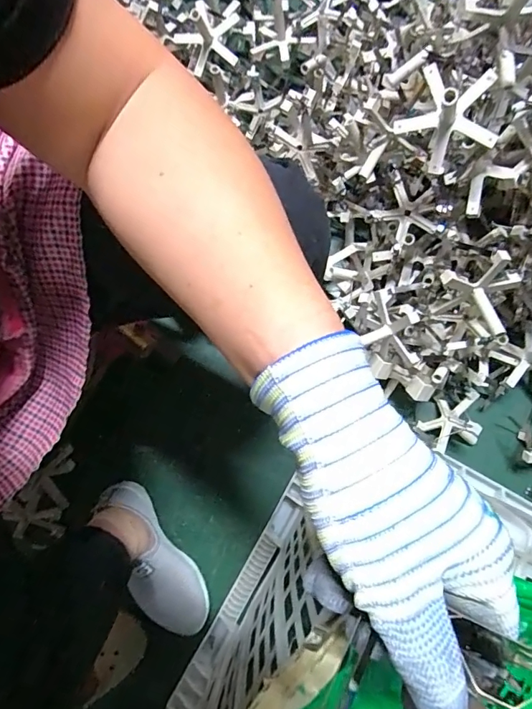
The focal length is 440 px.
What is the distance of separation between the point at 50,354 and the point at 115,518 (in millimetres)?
308

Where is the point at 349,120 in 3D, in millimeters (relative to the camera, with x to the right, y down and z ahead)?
(122, -334, 623)

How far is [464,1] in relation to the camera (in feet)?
1.424

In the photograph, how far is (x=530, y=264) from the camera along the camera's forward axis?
544mm

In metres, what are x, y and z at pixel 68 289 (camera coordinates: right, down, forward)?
(-0.146, -0.048, 0.341)

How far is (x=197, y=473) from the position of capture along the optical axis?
27.84 inches

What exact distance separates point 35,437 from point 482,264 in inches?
22.07

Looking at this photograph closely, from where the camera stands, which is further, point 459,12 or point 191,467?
point 191,467

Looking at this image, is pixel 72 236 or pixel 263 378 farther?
pixel 72 236

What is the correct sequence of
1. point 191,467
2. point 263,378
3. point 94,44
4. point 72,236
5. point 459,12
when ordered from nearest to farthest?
point 263,378 < point 94,44 < point 72,236 < point 459,12 < point 191,467

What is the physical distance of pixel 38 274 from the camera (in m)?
0.346

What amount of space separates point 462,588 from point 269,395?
10.3cm

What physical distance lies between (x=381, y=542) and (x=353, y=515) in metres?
0.013

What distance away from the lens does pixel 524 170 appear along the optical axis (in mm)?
466

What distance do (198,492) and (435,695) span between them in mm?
576

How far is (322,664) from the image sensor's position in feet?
0.824

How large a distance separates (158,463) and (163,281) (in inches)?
21.36

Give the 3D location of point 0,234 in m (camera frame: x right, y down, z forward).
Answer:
(-0.191, -0.086, 0.336)

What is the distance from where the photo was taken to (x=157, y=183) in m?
0.208

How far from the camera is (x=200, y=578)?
65.9 cm

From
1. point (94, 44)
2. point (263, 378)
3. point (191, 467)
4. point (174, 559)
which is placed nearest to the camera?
point (263, 378)

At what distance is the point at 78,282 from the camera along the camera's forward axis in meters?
0.332
